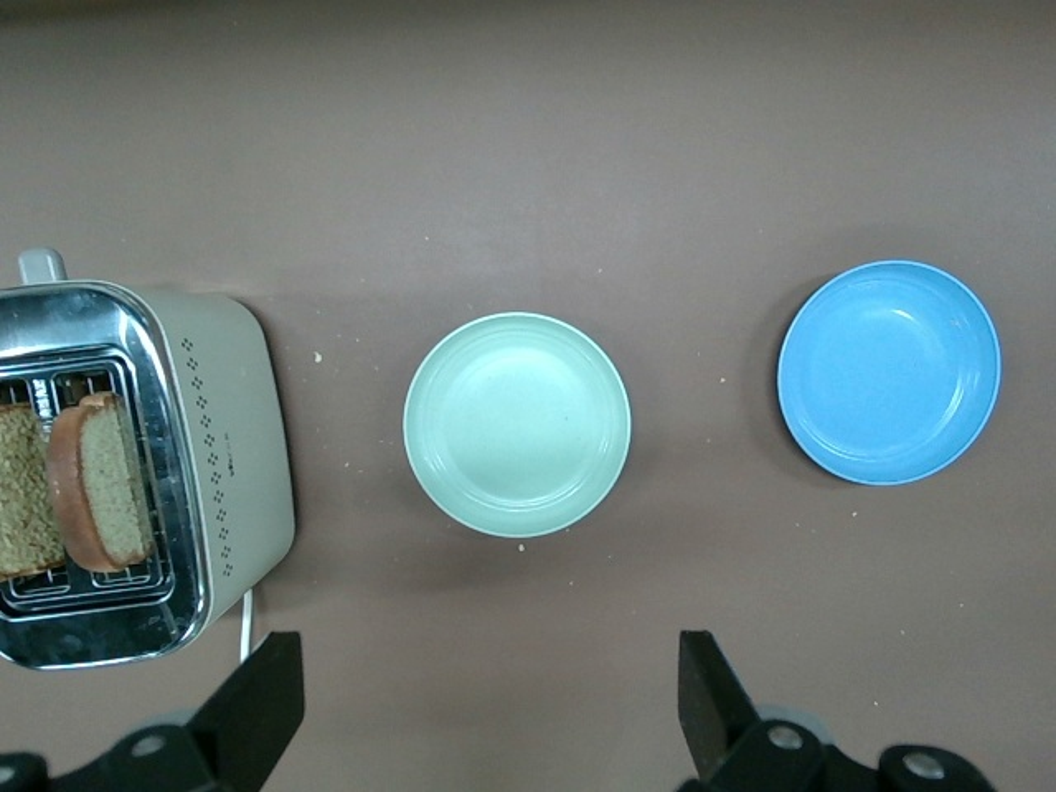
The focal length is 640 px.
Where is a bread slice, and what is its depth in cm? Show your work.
Pixel: (93, 461)
Edge pixels: (80, 401), (112, 570)
Size in the image = √((112 - 80)² + (570 - 401)²) = 172 px
Actual size ≈ 10.3 cm
Depth = focal length × actual size / size in the image = 640 × 10.3 / 172 = 38.3 cm
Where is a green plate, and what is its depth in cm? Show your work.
Pixel: (518, 411)
Edge pixels: (405, 425), (629, 425)
Size in the image = 629 - 405 = 224 px
Actual size ≈ 19.7 cm
Depth = focal length × actual size / size in the image = 640 × 19.7 / 224 = 56.3 cm
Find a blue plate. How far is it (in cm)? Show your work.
Pixel: (888, 370)
Edge pixels: (888, 261), (888, 484)
Size in the image = 484 - 261 = 223 px
Actual size ≈ 19.8 cm
Depth = focal length × actual size / size in the image = 640 × 19.8 / 223 = 56.8 cm
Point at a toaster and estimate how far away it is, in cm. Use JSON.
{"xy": [185, 358], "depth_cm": 42.4}
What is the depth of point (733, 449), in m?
0.588
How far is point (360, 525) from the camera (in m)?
0.594
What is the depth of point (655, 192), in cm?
56.4
